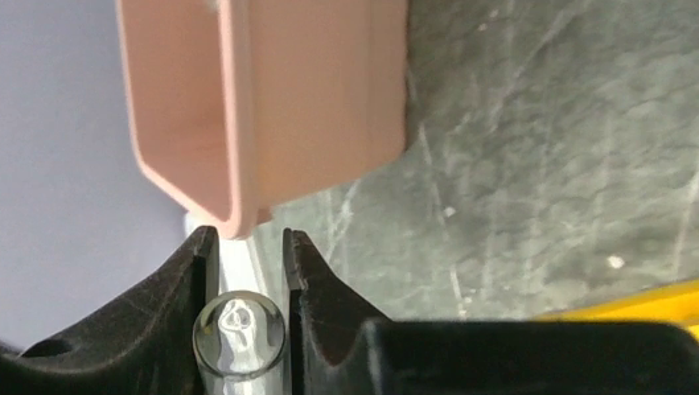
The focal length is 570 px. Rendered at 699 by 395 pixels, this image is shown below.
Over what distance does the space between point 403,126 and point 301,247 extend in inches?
11.64

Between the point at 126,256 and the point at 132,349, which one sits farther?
the point at 126,256

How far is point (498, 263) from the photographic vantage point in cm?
37.1

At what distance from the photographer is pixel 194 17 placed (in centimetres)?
46.8

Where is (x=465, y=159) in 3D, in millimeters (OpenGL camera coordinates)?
(72, 24, -373)

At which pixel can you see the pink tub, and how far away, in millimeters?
(274, 52), 307 millimeters

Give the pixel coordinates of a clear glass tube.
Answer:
[241,337]

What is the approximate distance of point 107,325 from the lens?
7.9 centimetres

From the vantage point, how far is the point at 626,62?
0.279 metres

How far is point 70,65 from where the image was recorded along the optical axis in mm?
754

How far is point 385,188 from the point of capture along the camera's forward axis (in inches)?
17.52

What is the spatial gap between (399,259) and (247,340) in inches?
13.35

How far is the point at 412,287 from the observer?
445 millimetres

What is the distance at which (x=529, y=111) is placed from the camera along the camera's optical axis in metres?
0.328

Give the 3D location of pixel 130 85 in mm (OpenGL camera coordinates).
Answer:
(-183, 93, -454)

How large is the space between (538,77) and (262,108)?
14.9 cm

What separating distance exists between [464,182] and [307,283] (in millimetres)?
291

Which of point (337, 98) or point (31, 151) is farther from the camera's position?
point (31, 151)
